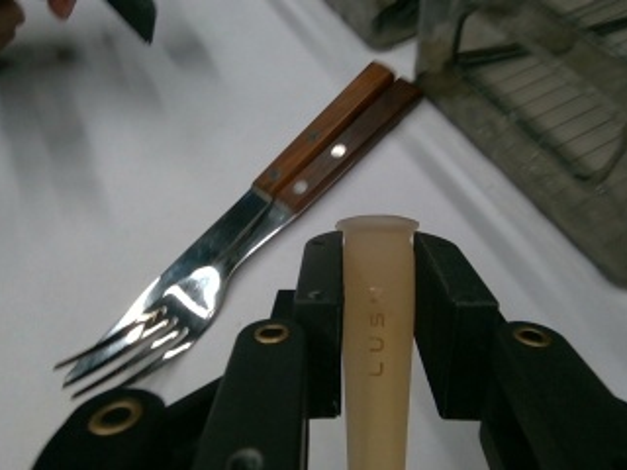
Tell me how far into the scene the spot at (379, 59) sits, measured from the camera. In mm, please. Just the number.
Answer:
247
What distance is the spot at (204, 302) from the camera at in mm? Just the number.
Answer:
175
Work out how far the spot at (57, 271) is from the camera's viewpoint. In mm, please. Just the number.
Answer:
195
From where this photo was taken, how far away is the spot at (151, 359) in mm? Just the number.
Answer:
167
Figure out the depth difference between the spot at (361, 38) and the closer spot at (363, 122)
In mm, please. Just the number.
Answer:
52
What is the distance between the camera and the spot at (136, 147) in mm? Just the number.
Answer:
231
